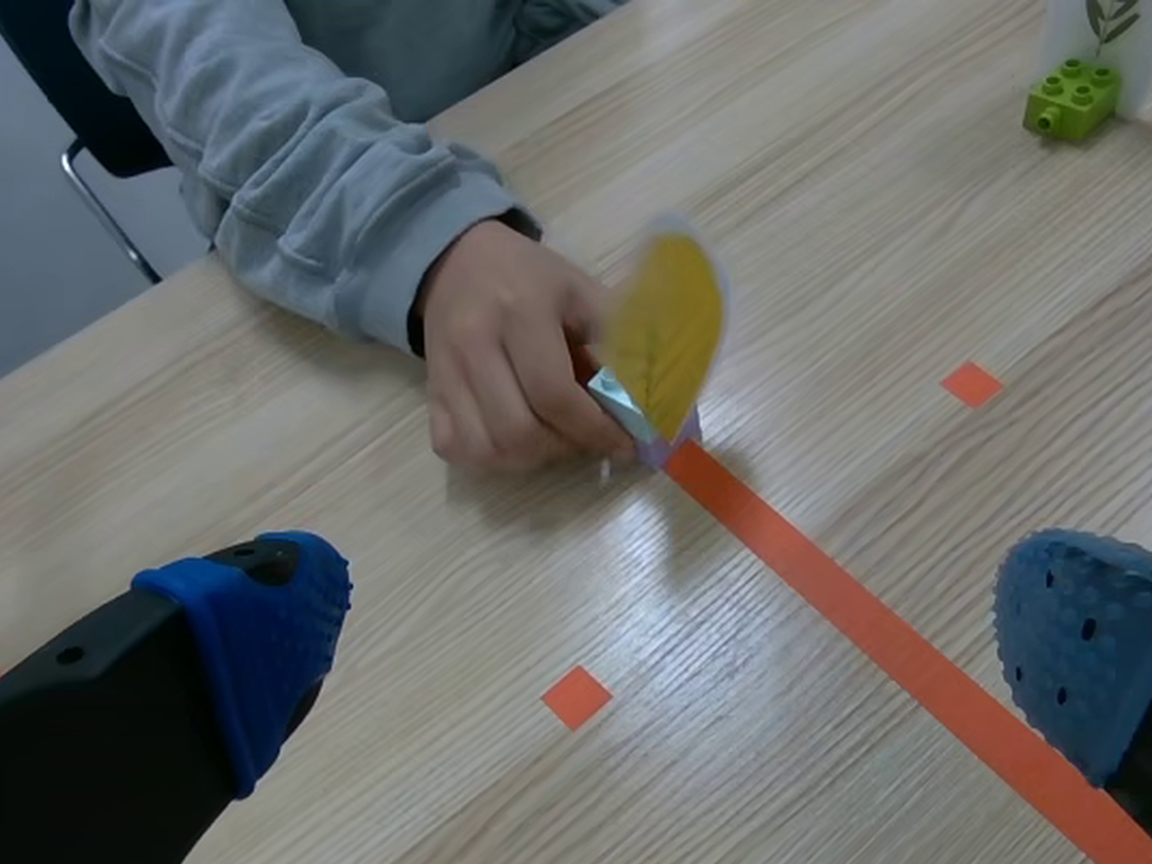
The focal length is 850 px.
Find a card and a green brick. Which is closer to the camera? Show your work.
Card: pixel (664, 328), depth ~ 30.0 cm
Green brick: pixel (1073, 98), depth ~ 39.4 cm
Comparison: 30.0 < 39.4
Closer: card
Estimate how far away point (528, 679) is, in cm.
32.8
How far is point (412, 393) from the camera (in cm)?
41.5
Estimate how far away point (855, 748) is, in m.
0.291
